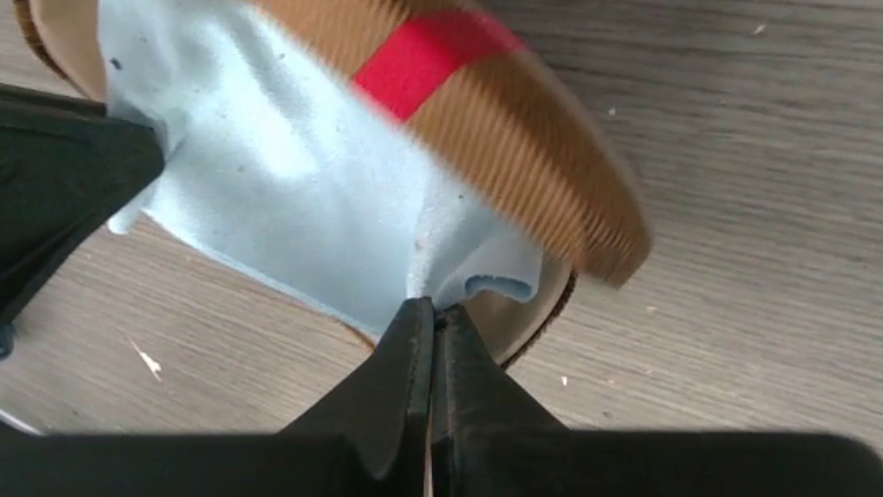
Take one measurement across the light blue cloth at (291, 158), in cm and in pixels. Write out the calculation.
Actual size ≈ 10.7 cm
Edge pixels: (107, 85), (541, 259)
Size in pixels = √((541 − 107)² + (259 − 85)²) = 468 px
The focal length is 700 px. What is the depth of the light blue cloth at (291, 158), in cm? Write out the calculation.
Distance = focal length × actual size / size in pixels = 700 × 10.7 / 468 = 16.0 cm
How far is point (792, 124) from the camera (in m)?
0.132
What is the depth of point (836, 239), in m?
0.138
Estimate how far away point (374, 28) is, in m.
0.094
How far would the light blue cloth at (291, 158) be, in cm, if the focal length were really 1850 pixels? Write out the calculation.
Distance = focal length × actual size / size in pixels = 1850 × 10.7 / 468 = 42.3 cm
